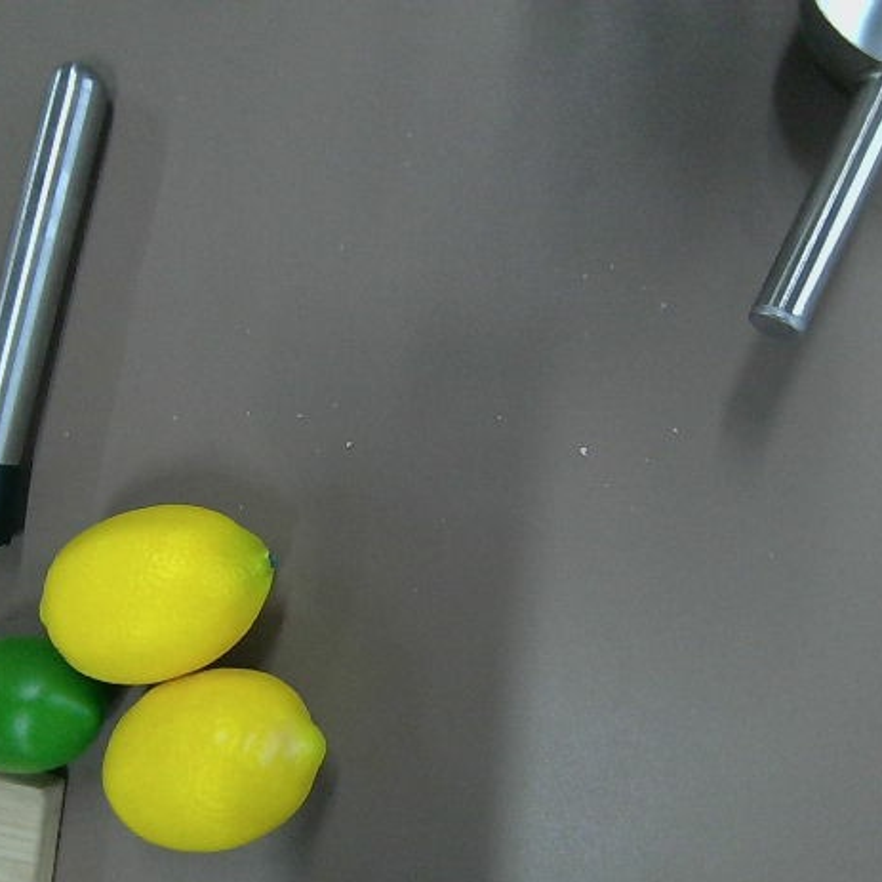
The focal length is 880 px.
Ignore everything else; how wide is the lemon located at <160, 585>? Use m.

0.084 meters

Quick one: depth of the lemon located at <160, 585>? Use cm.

32.1 centimeters

